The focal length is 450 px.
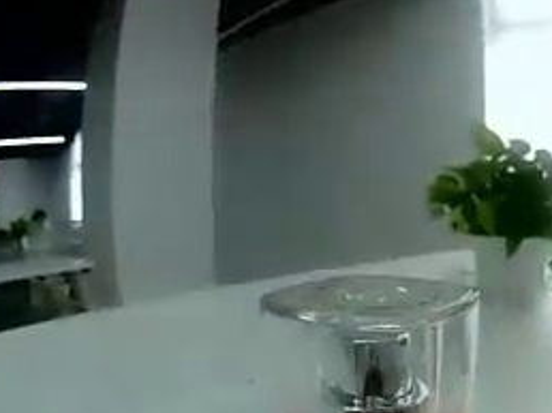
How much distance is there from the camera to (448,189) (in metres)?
0.956

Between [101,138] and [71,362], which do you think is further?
[101,138]

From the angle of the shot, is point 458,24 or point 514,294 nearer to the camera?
point 514,294

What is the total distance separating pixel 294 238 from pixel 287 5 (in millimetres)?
1810

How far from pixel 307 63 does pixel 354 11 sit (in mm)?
507

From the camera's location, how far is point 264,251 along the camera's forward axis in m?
3.482

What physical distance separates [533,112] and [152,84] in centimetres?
219.9

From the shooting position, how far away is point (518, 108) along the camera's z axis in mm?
2204

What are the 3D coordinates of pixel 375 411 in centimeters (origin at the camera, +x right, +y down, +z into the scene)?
(1.7, 3.7, 7.4)

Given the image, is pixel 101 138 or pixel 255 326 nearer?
pixel 255 326

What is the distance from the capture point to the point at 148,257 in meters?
2.682

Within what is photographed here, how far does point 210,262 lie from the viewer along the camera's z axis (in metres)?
2.953

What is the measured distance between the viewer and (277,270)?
11.115 ft

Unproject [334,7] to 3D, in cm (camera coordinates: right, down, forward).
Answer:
(34.6, -144.2, 302.3)

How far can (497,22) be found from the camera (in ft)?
7.478

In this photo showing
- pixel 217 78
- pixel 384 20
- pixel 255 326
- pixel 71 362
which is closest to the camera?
pixel 71 362

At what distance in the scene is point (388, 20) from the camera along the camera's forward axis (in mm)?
2715

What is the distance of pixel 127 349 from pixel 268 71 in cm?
313.8

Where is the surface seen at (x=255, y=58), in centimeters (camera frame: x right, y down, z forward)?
(-20.3, -120.9, 358.1)

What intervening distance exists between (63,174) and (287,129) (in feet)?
9.145

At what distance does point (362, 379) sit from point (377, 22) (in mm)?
3040

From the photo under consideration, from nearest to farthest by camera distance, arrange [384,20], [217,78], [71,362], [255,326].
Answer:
[71,362]
[255,326]
[384,20]
[217,78]

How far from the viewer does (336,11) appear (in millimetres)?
3013
